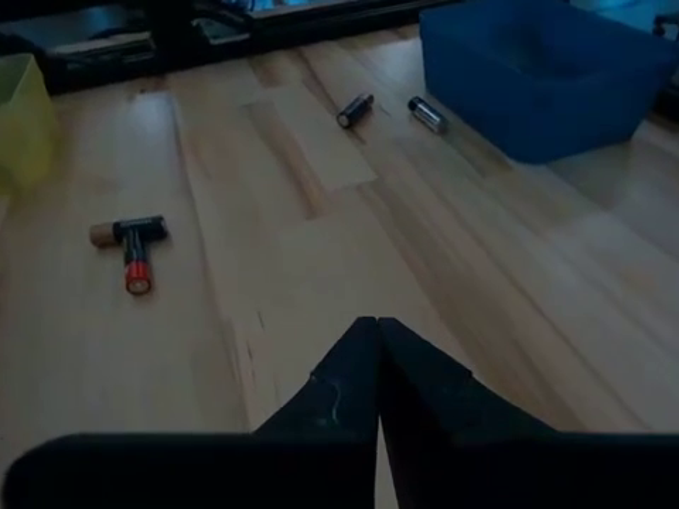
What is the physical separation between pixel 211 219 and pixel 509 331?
206mm

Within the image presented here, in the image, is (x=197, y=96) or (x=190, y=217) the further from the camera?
(x=197, y=96)

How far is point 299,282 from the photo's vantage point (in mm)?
271

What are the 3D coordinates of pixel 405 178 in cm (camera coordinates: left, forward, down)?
(-4.9, 34.2, -5.6)

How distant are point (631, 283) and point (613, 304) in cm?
2.2

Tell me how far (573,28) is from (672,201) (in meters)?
0.20

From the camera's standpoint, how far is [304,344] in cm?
23.8

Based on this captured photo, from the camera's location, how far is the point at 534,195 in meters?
0.32

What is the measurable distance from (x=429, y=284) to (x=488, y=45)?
31.4 centimetres

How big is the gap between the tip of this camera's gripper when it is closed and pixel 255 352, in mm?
140

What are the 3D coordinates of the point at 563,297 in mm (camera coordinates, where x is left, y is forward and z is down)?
(-122, 250, 23)

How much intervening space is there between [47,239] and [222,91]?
0.24m

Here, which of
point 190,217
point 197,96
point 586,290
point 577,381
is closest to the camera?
point 577,381

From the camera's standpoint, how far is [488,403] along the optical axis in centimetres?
6.4

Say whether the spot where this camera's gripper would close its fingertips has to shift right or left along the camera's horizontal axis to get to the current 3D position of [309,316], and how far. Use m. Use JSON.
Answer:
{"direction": "left", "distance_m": 0.025}

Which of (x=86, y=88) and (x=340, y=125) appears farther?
(x=86, y=88)

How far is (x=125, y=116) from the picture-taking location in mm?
452

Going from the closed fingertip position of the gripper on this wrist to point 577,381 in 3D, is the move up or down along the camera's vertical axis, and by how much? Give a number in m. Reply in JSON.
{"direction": "down", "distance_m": 0.040}

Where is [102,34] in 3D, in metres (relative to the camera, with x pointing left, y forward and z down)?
(0.322, 0.612, -0.299)

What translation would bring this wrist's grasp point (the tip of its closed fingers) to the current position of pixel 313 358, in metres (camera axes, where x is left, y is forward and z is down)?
(0.022, 0.121, 0.033)

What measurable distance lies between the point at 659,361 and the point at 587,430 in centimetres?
5.7

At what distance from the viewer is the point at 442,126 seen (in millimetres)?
388

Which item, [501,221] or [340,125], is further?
[340,125]

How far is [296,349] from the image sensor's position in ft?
0.77

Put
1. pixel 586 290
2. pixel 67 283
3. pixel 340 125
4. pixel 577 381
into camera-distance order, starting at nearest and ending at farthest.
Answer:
1. pixel 577 381
2. pixel 586 290
3. pixel 67 283
4. pixel 340 125

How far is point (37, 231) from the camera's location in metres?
0.32

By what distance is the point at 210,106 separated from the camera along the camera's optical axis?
0.46 m
